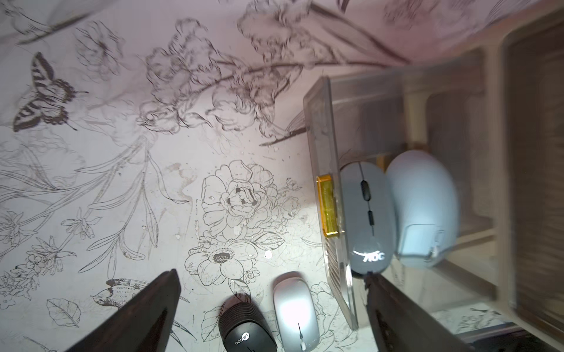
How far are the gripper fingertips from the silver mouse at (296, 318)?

23.0 centimeters

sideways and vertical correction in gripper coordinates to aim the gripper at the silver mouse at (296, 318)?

3.3 centimeters to the right, 20.6 centimeters down

